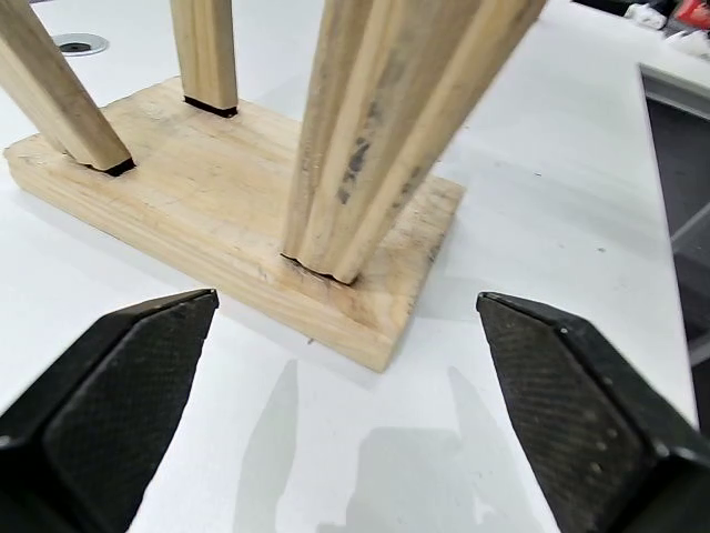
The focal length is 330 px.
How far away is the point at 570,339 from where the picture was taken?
0.08 m

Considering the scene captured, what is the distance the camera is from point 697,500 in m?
0.10

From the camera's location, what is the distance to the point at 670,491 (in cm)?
10.1
